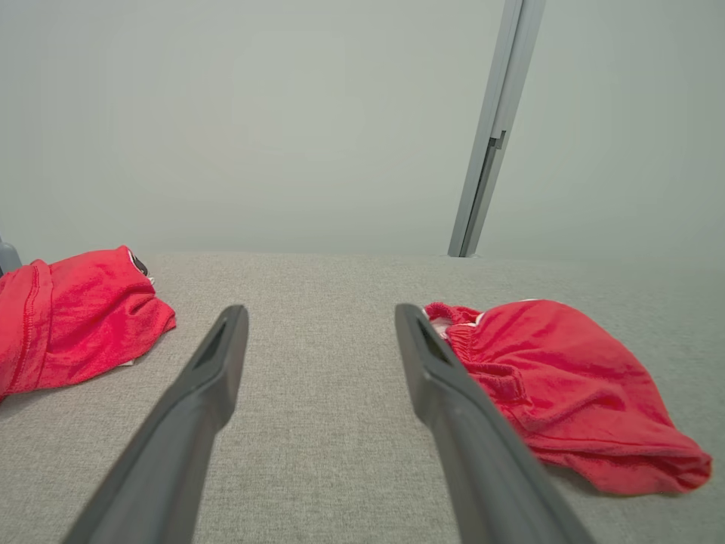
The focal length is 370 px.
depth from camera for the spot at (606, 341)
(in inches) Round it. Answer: 11 inches
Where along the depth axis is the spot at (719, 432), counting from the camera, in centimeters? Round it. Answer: 27 centimeters
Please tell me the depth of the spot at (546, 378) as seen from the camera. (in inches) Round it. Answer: 10 inches
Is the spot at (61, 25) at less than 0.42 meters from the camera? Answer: No
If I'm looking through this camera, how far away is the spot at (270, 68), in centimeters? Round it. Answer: 65 centimeters
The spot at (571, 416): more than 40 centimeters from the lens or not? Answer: No
